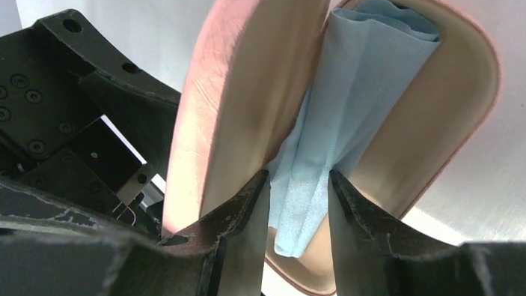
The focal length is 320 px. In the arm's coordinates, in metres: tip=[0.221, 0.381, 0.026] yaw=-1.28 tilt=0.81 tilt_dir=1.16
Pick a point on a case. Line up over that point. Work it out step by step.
Case: pixel (276, 74)
Where the gripper would land: (301, 173)
Error right in the picture ≈ 0.006 m, ignoring height (the point only appears left of the landing spot because of the viewpoint)
Error up in the picture ≈ 0.051 m
Picture right, in the arm's axes = (cos(yaw), sin(yaw)) = (cos(-1.28), sin(-1.28)) = (0.287, -0.958)
Picture up, in the arm's axes = (-sin(yaw), cos(yaw)) = (0.958, 0.287)
Move = error right * picture right + error up * picture up = 0.006 * (0.287, -0.958) + 0.051 * (0.958, 0.287) = (0.051, 0.009) m
Goal = tip + move = (0.221, 0.381) + (0.051, 0.009) = (0.272, 0.390) m
Length of the move = sqrt(0.051^2 + 0.009^2) = 0.052 m
Lined up before the move (within 0.02 m)? 0.052 >= 0.02, so no
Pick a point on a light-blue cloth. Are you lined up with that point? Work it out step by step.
Light-blue cloth: pixel (381, 39)
Where the gripper would land: (301, 173)
Error right in the picture ≈ 0.032 m
Error up in the picture ≈ 0.062 m
Picture right, in the arm's axes = (cos(yaw), sin(yaw)) = (cos(-1.28), sin(-1.28)) = (0.287, -0.958)
Picture up, in the arm's axes = (-sin(yaw), cos(yaw)) = (0.958, 0.287)
Move = error right * picture right + error up * picture up = 0.032 * (0.287, -0.958) + 0.062 * (0.958, 0.287) = (0.069, -0.013) m
Goal = tip + move = (0.221, 0.381) + (0.069, -0.013) = (0.290, 0.368) m
Length of the move = sqrt(0.069^2 + (-0.013)^2) = 0.070 m
Lined up (within 0.02 m)? 0.070 >= 0.02, so no
